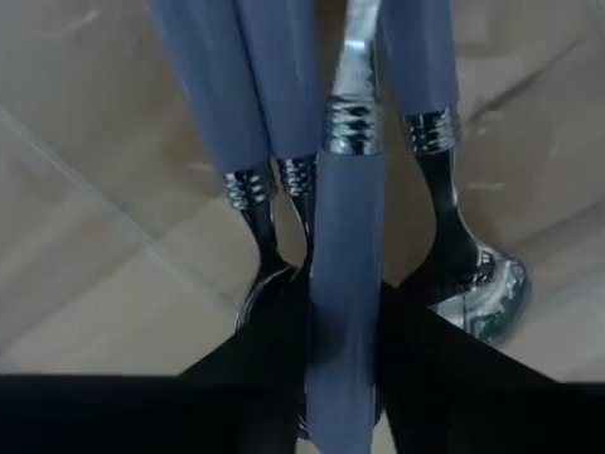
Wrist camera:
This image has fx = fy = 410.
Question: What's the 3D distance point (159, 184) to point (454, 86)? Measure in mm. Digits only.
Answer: 70

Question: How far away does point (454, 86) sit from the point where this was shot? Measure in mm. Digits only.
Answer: 79

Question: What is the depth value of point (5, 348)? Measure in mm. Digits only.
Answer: 130

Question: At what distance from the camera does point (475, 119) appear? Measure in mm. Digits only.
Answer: 86

